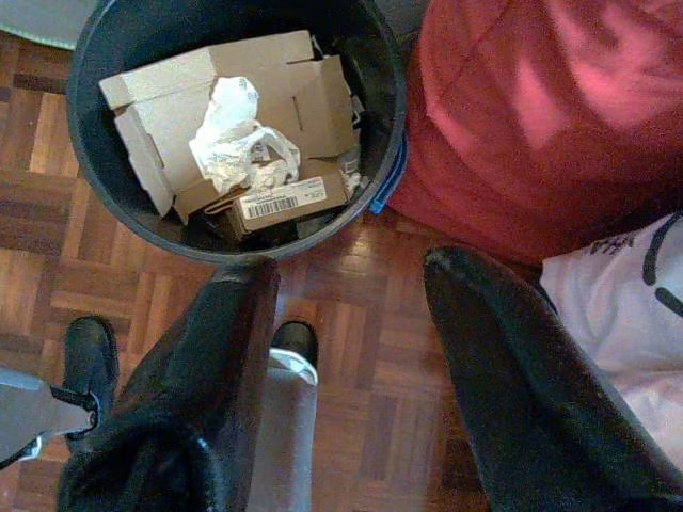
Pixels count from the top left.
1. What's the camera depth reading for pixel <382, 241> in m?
0.65 metres
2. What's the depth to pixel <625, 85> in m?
0.23 metres
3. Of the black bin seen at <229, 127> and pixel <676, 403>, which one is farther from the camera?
the black bin seen at <229, 127>
